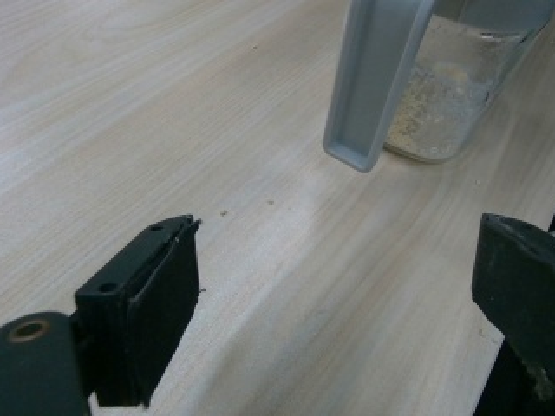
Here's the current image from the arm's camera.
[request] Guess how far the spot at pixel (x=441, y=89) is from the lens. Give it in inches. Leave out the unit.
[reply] 5.5
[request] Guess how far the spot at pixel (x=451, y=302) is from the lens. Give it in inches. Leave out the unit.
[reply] 5.4
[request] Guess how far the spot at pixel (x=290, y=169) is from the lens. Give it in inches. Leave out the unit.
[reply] 6.8
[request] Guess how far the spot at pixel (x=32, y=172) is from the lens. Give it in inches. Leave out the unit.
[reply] 6.6
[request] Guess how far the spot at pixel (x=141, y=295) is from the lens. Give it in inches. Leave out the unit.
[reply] 2.6
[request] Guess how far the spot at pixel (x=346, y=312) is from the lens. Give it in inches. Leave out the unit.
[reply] 5.3
